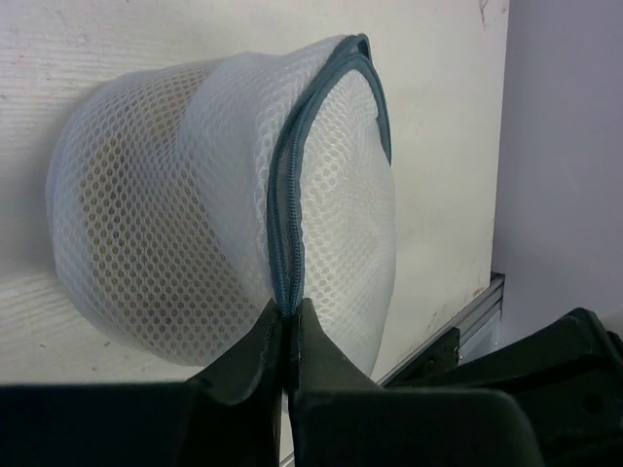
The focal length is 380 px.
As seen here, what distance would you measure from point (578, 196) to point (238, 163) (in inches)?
25.24

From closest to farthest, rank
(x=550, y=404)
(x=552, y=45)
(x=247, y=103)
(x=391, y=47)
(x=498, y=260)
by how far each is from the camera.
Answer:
(x=247, y=103) < (x=550, y=404) < (x=391, y=47) < (x=552, y=45) < (x=498, y=260)

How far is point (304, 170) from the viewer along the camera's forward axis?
14.3cm

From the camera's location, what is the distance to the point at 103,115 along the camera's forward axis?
0.564ft

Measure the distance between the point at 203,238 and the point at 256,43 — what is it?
18.1 centimetres

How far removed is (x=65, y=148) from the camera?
0.557 feet

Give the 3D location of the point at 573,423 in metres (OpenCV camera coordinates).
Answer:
(0.107, 0.076, 0.155)

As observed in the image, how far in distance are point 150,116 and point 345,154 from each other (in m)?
0.089

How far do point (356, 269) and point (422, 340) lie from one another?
16.06 inches

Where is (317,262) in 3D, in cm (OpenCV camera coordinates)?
(0.1, 0.9, 14.8)

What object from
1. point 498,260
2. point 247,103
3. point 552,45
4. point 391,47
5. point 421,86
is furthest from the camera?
point 498,260

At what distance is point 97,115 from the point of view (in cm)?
17.3

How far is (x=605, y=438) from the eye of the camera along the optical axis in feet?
0.485

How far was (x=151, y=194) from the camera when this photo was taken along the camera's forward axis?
16.1 cm

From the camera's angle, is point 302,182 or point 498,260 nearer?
point 302,182

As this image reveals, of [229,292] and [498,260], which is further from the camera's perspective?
[498,260]

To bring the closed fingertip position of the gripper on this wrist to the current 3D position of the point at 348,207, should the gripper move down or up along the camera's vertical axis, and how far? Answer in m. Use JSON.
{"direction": "up", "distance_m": 0.038}

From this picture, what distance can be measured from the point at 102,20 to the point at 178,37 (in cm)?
4.2

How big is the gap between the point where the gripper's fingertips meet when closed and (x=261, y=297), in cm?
1.3

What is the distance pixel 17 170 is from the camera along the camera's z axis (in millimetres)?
187

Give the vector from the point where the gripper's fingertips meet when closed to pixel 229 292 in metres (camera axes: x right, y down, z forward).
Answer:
(-0.027, -0.003, 0.008)

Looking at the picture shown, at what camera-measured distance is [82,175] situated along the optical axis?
6.50 inches

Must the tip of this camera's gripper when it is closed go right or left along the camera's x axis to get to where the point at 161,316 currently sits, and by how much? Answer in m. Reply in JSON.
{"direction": "left", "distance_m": 0.059}

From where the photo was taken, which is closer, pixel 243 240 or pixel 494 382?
pixel 243 240

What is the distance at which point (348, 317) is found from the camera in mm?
167

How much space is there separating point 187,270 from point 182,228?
0.060 feet

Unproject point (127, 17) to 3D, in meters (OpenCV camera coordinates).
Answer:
(-0.105, -0.125, 0.210)
